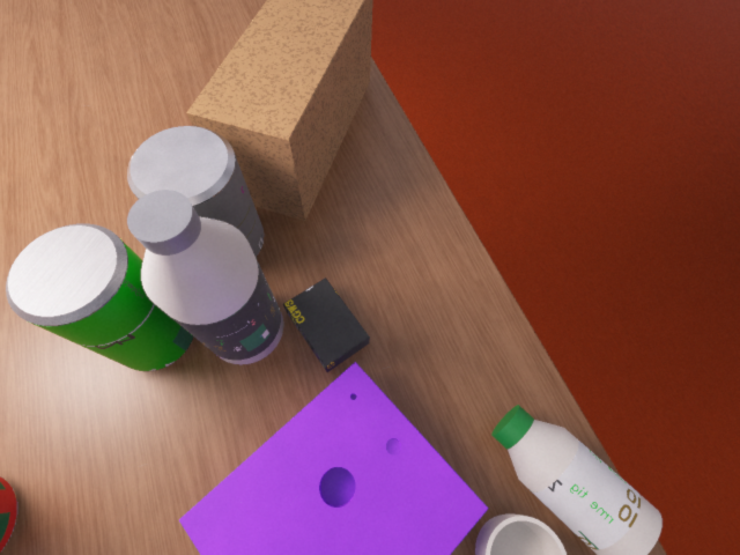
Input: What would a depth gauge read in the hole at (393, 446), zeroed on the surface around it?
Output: ~0.3 cm
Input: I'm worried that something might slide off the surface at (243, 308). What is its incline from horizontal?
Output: ~90°
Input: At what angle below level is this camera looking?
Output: ~65°
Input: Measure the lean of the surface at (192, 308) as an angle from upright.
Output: ~29°
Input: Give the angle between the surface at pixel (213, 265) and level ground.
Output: ~61°
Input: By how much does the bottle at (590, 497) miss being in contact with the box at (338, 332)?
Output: ~11.6 cm
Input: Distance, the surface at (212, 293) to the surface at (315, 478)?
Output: ~13.8 cm
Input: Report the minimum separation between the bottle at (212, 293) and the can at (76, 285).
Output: ~0.9 cm
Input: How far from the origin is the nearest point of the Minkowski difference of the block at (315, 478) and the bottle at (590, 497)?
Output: ~3.3 cm
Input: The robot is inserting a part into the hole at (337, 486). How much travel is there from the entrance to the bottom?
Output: ~1.6 cm
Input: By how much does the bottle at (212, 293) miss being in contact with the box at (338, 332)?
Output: ~0.4 cm
